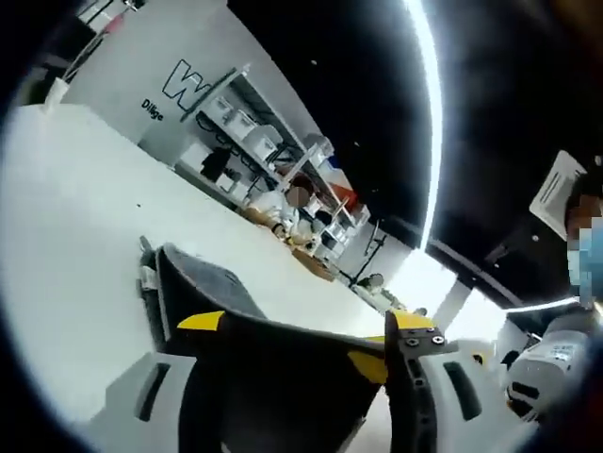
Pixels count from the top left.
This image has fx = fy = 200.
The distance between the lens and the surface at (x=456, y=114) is 1.66 m.
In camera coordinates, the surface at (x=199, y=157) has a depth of 2.01 m.
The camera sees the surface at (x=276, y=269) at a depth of 0.72 m.
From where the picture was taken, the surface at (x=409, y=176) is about 3.30 m away.
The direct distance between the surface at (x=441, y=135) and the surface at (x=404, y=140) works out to 1.03 m.
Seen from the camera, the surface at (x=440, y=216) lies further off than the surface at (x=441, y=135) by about 2.11 m.
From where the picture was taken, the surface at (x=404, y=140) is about 2.63 m away.
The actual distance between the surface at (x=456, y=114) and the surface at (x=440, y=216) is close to 2.68 m.
